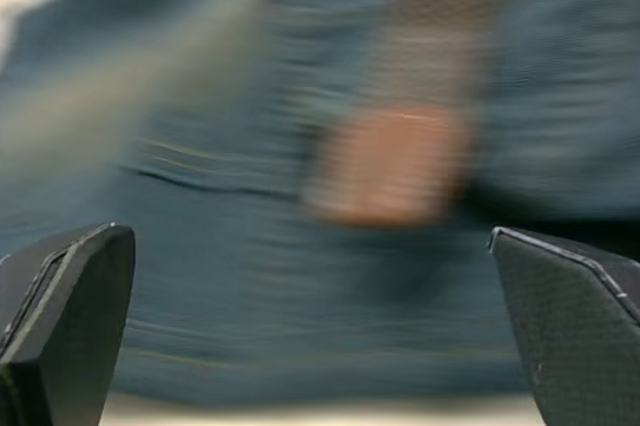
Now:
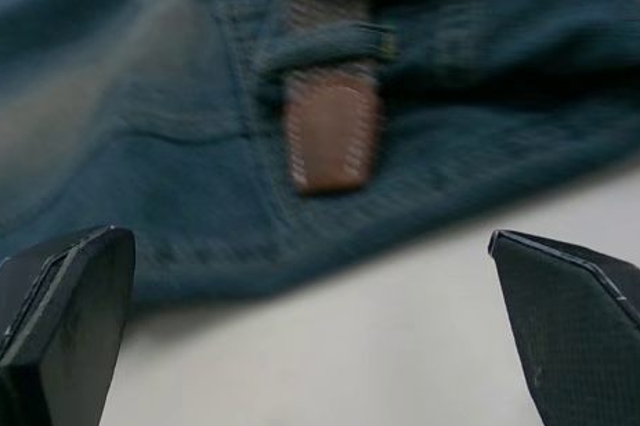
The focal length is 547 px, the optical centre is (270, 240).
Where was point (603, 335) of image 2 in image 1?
on the gripper
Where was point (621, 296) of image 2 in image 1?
on the gripper
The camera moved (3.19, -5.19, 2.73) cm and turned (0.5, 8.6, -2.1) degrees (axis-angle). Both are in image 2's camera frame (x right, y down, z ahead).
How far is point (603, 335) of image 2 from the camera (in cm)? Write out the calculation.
In image 1: it moves with the camera, so can't triangulate
Depth ≈ 6.9 cm
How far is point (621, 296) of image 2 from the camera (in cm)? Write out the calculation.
In image 1: it moves with the camera, so can't triangulate
Depth ≈ 6.7 cm
